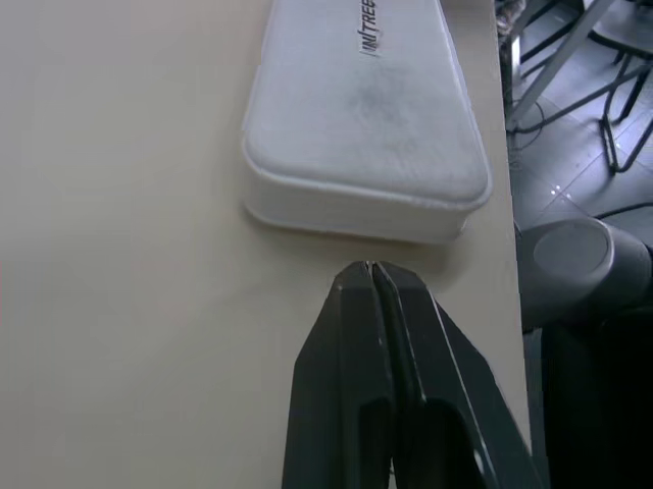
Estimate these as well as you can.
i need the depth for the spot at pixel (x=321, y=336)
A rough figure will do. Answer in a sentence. Its depth is about 70 millimeters.
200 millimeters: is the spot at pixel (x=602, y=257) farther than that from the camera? yep
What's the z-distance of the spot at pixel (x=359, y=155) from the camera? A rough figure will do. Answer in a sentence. It's roughly 125 millimeters from the lens.
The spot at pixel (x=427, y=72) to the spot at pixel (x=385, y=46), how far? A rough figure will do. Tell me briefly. roughly 20 millimeters
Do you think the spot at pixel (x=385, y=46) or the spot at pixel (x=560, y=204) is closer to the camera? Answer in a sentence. The spot at pixel (x=385, y=46) is nearer.
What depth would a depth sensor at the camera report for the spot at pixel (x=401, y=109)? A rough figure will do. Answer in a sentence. The spot at pixel (x=401, y=109) sits about 139 millimeters away.
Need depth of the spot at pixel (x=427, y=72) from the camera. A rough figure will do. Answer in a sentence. I'd estimate 153 millimeters.
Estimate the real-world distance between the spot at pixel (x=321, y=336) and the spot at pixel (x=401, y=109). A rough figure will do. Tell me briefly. ~97 millimeters
